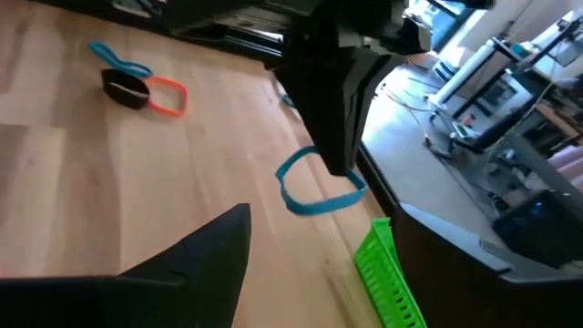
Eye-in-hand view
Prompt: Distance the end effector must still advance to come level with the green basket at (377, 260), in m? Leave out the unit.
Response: 0.144

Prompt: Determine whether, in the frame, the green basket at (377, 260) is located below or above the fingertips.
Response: below

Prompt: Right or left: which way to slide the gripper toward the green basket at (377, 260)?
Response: right

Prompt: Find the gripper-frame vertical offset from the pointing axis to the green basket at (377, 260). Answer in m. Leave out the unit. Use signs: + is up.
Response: -0.136

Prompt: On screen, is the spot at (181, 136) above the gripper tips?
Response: yes

